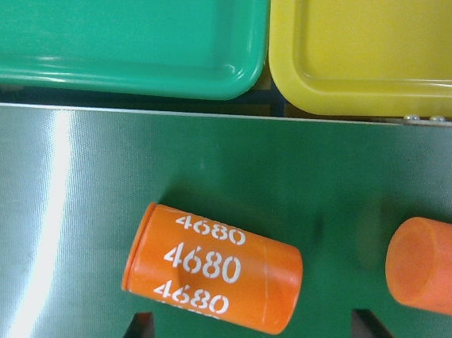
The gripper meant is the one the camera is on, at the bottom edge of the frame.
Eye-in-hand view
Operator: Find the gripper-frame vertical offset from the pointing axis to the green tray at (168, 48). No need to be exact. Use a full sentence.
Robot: The up/down offset of the green tray at (168, 48) from the tool axis, in the gripper frame, is 142 millimeters up.
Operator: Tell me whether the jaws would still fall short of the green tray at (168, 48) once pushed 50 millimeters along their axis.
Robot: Yes
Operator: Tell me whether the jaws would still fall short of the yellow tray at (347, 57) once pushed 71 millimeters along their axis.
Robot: Yes
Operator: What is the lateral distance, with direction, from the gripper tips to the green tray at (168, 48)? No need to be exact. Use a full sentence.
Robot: The lateral offset of the green tray at (168, 48) from the gripper fingertips is 49 millimeters left.
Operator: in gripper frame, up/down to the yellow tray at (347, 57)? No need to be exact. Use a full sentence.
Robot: In the wrist view, the vertical jog that puts the tool tip in line with the yellow tray at (347, 57) is 137 millimeters up.
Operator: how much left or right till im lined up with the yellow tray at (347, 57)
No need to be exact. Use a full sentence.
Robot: Centering the tool tip on the yellow tray at (347, 57) calls for a sideways translation of 72 millimeters right.
